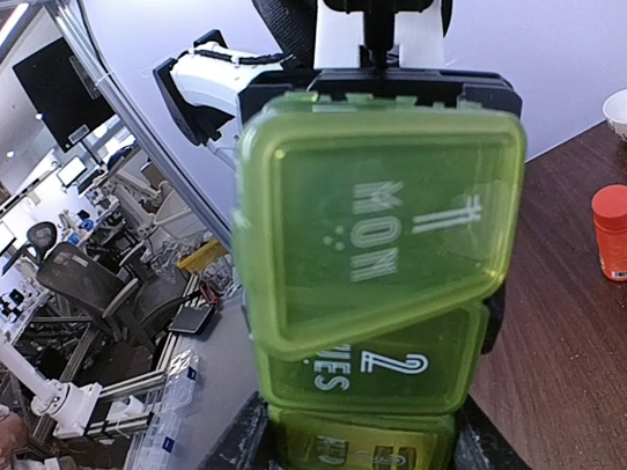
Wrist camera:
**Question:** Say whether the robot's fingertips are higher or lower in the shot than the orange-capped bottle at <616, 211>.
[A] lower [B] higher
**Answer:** [A] lower

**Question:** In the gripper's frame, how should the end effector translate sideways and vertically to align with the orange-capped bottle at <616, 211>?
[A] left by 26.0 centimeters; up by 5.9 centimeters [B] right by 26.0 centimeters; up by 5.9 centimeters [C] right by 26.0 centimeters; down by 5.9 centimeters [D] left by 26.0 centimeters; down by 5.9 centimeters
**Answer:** [C] right by 26.0 centimeters; down by 5.9 centimeters

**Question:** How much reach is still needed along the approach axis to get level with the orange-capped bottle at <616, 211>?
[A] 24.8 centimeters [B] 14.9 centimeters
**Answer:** [A] 24.8 centimeters

